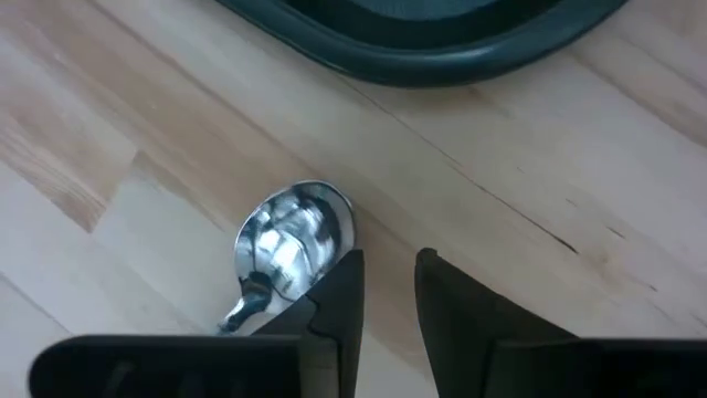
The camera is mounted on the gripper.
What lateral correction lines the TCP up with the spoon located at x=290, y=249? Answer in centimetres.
Maybe 3.2 cm left.

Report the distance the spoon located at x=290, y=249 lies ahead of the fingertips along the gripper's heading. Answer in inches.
0.3 in ahead.

